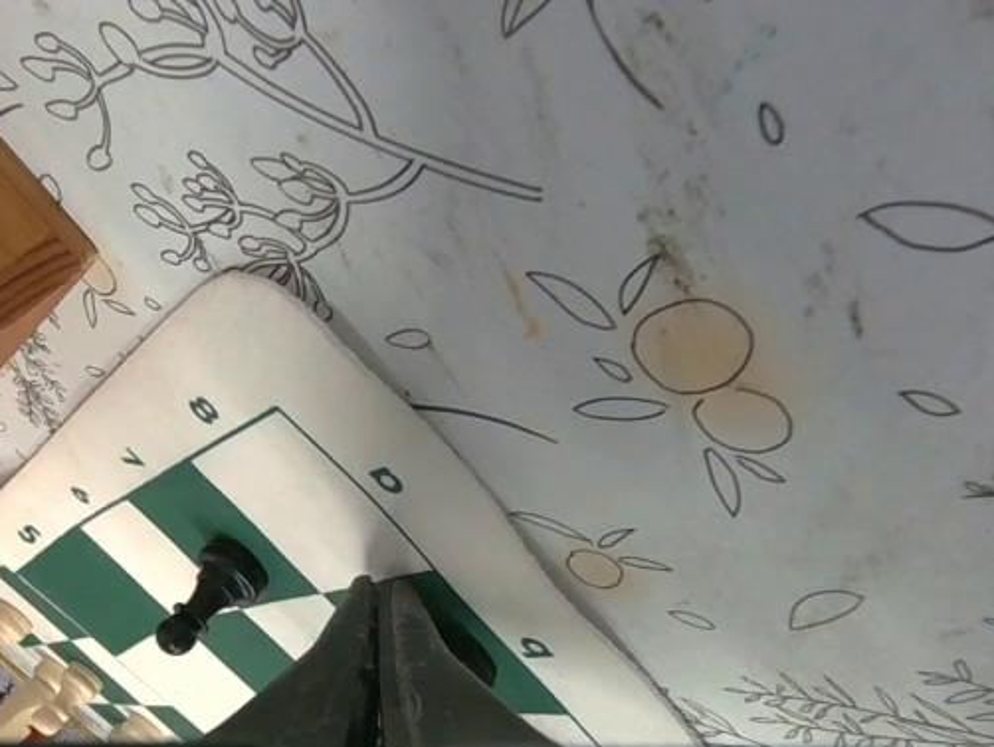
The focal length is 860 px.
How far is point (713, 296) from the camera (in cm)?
8.1
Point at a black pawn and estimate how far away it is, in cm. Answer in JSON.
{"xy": [230, 583], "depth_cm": 17.5}
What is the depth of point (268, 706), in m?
0.086
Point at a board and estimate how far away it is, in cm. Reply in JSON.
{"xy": [242, 436], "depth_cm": 14.3}
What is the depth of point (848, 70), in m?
0.062
